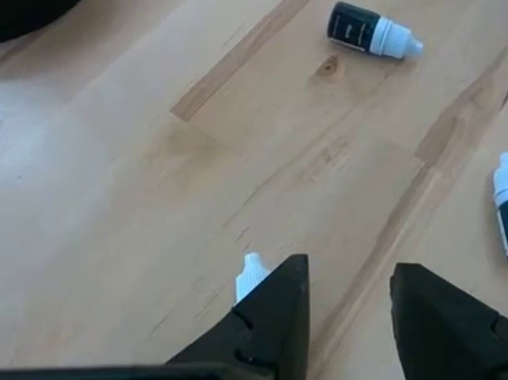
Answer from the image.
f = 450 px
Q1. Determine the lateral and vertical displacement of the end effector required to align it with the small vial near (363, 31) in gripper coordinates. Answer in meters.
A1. Right: 0.014 m, then up: 0.057 m

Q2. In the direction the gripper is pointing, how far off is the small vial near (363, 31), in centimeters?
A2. 14.1 cm

